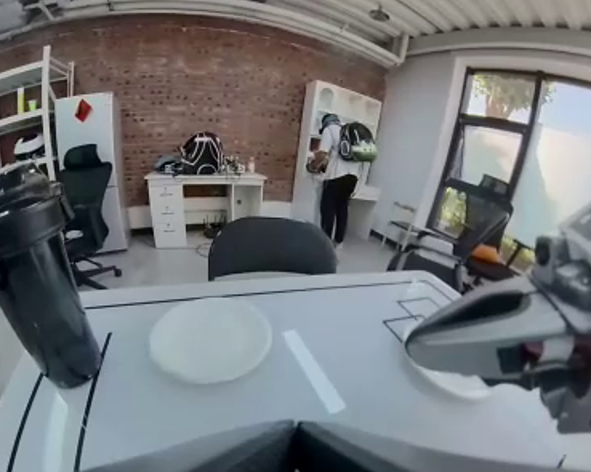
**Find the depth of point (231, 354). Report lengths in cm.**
25

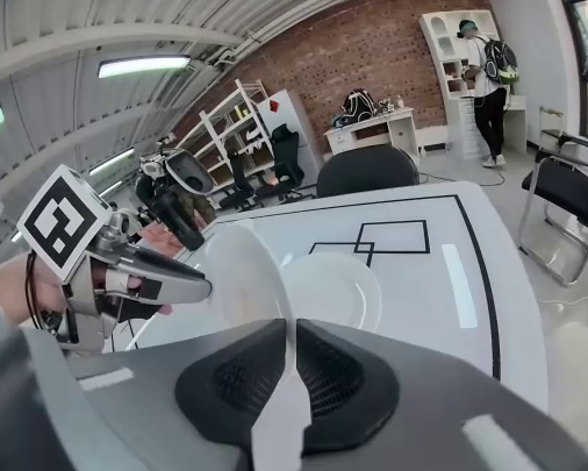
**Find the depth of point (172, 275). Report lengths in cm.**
15

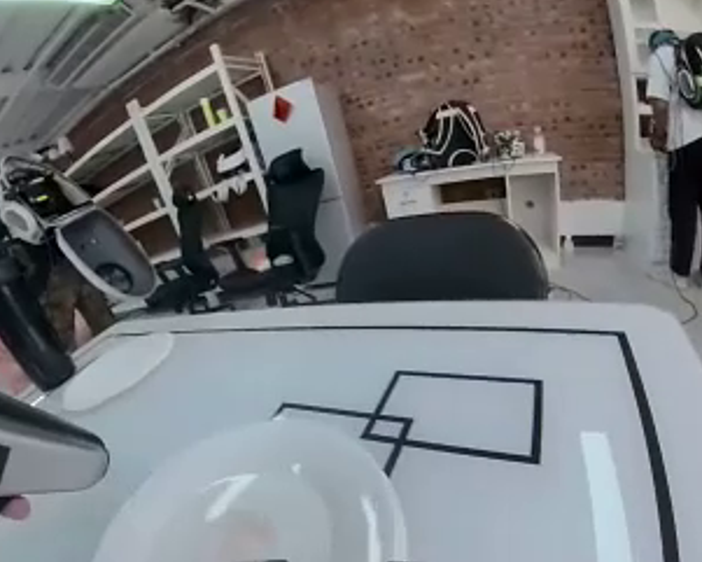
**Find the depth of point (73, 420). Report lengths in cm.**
29

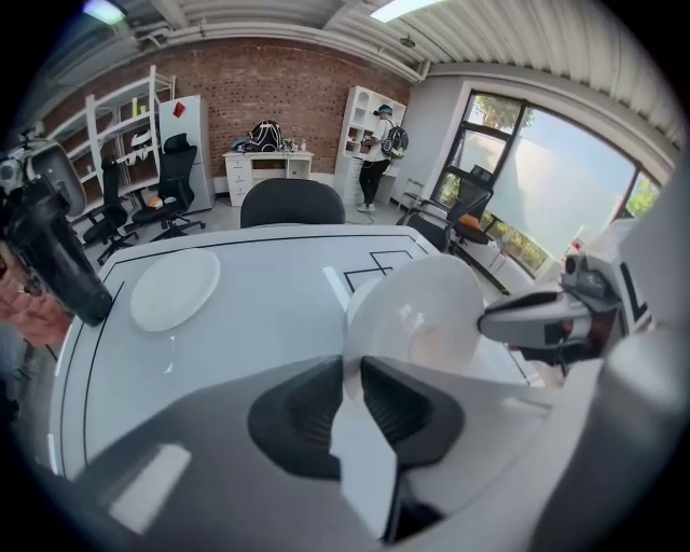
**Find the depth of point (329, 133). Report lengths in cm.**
216

